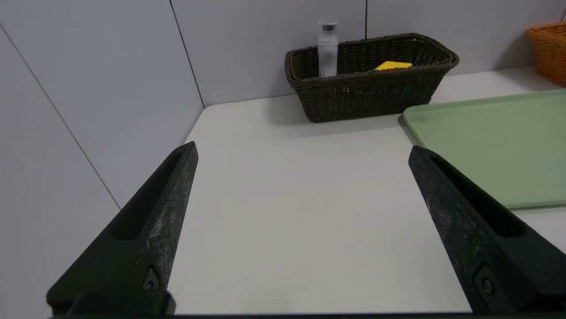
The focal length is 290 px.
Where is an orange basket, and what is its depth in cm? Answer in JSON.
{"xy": [547, 34], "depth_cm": 53.9}
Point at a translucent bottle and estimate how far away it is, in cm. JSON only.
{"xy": [327, 36], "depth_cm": 53.2}
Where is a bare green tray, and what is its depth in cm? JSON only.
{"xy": [498, 135], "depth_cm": 43.8}
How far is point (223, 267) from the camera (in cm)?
31.9
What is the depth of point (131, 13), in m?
0.428
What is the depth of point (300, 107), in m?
0.632
